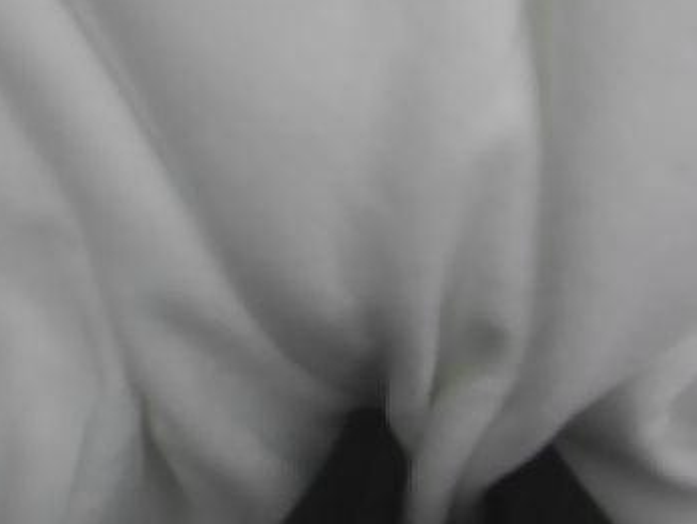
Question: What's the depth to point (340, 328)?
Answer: 10.9 centimeters

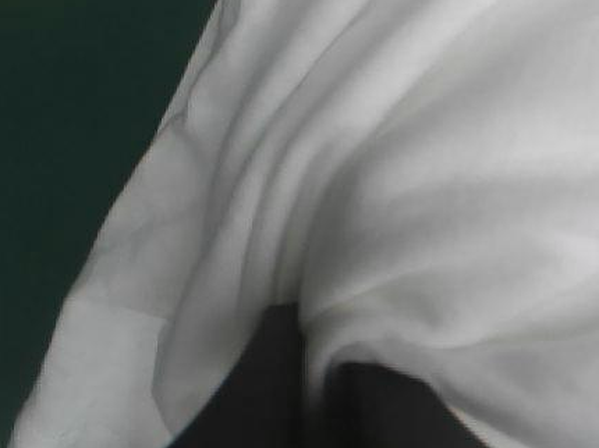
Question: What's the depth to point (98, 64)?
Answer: 15.2 centimeters

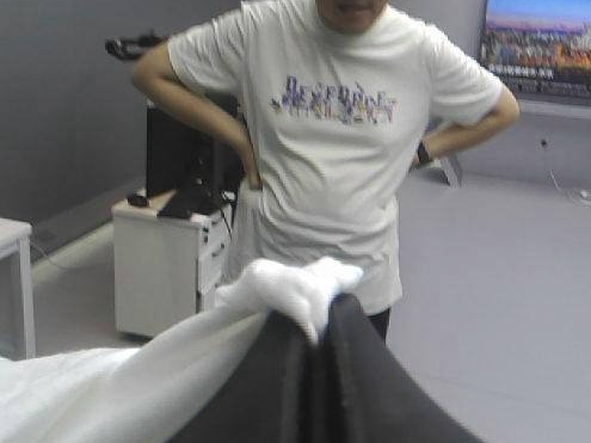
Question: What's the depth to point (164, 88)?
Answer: 127.4 centimeters

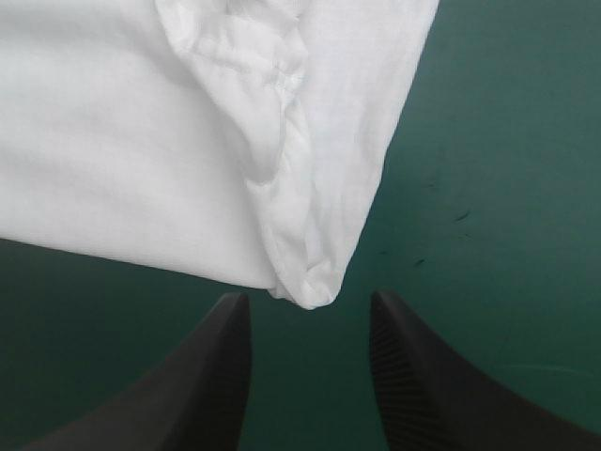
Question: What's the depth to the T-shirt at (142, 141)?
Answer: 24.2 centimeters

